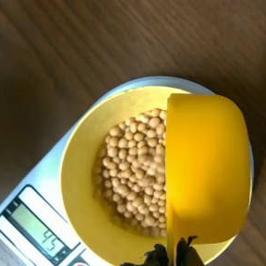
[INFO] true length of the yellow scoop located at (208, 162): 58 millimetres
